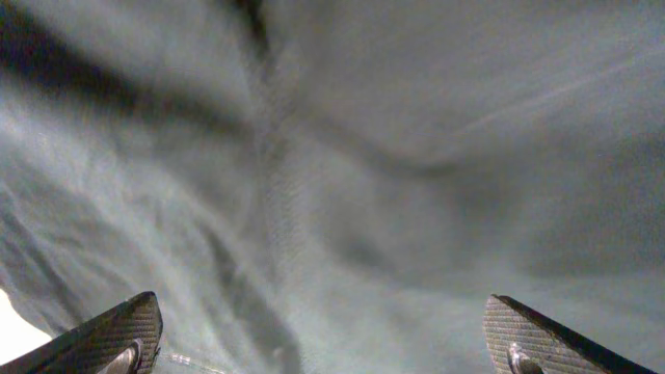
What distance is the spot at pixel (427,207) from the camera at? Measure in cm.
~12.5cm

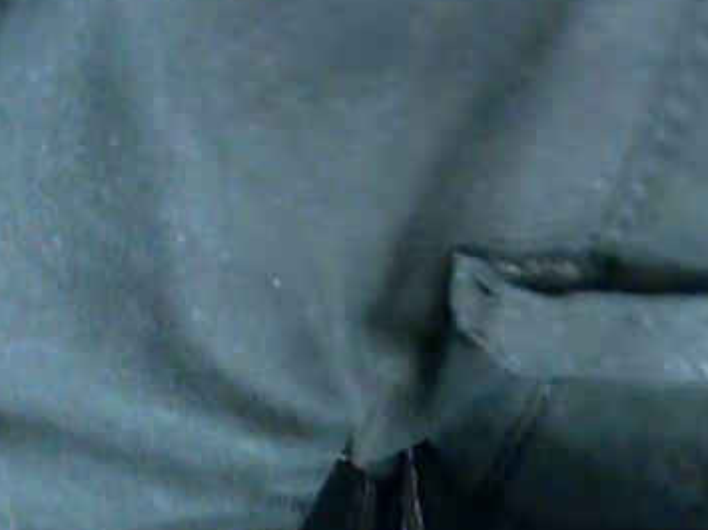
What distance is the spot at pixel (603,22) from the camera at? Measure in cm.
~7.8cm

